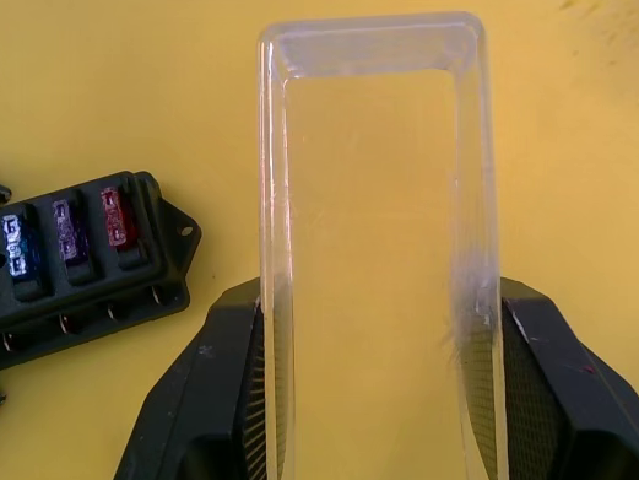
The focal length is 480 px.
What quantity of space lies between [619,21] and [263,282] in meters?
0.224

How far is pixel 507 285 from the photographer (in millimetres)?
83

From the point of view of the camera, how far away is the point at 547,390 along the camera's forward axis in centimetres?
6.2

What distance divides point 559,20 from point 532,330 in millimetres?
199

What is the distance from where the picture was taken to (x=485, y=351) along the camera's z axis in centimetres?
8.1

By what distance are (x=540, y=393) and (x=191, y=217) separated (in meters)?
0.130

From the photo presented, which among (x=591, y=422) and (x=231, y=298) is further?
(x=231, y=298)

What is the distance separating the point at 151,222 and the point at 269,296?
0.084m

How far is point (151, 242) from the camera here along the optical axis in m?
0.150

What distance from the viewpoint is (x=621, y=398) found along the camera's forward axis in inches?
2.41

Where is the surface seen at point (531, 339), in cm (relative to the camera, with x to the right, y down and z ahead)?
(3.1, 1.4, 6.9)

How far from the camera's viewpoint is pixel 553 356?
0.217 feet

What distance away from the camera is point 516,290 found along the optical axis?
0.080 m

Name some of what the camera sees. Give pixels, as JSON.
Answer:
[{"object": "clear cover", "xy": [379, 259]}]

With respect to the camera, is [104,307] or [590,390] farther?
[104,307]

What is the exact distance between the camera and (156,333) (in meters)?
0.167

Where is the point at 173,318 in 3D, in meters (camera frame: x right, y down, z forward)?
(-0.051, 0.028, 0.168)
